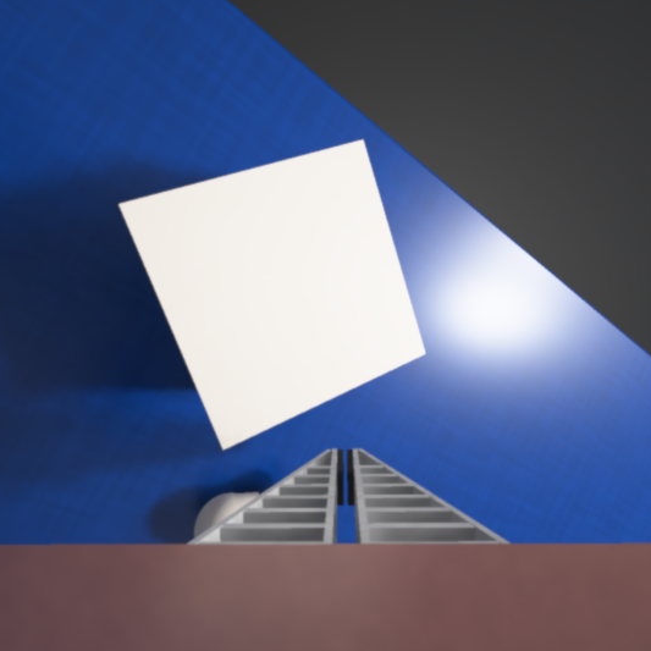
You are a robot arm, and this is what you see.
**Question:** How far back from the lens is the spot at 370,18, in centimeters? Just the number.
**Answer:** 80.4

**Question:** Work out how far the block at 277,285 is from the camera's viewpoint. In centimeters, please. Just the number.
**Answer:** 9.3

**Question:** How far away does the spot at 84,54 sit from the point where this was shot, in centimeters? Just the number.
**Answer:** 12.3

